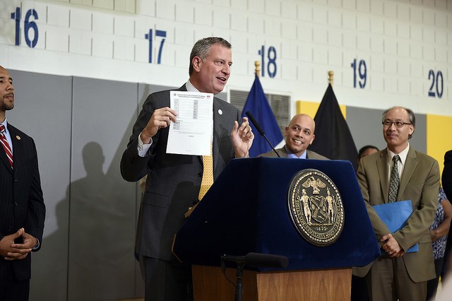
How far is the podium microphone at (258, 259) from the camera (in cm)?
167.1
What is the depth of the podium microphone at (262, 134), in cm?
236.5
